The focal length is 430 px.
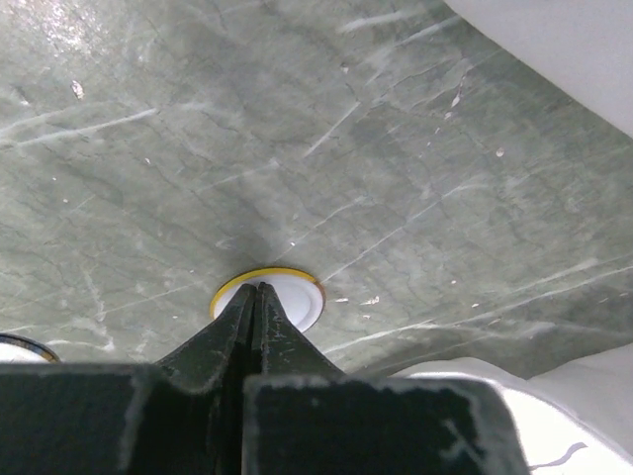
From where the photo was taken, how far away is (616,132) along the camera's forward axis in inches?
5.53

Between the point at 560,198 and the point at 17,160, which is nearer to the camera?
the point at 17,160

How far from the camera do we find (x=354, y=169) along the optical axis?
128 millimetres

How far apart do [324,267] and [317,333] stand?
4.0cm

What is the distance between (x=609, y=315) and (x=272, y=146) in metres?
0.197

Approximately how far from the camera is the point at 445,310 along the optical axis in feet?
0.618

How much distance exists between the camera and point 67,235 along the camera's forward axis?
12.1cm

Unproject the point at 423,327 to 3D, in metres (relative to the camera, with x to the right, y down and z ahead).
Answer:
(0.047, 0.040, 0.194)

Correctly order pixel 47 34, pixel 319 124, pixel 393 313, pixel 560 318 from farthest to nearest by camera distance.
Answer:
1. pixel 560 318
2. pixel 393 313
3. pixel 319 124
4. pixel 47 34

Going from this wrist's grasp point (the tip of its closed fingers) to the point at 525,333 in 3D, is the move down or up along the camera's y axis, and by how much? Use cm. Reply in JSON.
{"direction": "down", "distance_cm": 2.9}

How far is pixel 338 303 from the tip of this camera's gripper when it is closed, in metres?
0.037

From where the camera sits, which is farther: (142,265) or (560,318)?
(560,318)

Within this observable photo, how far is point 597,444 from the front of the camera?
162mm

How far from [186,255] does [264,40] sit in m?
0.071

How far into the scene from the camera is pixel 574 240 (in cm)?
17.4

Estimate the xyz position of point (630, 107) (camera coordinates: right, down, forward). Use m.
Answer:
(0.067, -0.028, 0.098)

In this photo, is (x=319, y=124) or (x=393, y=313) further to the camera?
(x=393, y=313)

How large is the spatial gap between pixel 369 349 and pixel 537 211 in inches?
3.56

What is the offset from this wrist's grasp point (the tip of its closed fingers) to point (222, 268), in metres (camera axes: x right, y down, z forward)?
(-0.012, -0.008, -0.004)

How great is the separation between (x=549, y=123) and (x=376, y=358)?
123 mm

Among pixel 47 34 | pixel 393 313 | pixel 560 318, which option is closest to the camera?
pixel 47 34

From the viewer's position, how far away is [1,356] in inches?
5.79

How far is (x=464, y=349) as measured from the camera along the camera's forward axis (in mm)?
215

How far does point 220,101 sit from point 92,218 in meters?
0.052

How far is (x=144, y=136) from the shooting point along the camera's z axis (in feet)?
0.348

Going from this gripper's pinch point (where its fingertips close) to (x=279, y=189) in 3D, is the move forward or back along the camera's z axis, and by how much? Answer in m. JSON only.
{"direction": "back", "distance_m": 0.021}

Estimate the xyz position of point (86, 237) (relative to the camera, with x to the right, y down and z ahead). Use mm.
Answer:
(-70, 0, 123)
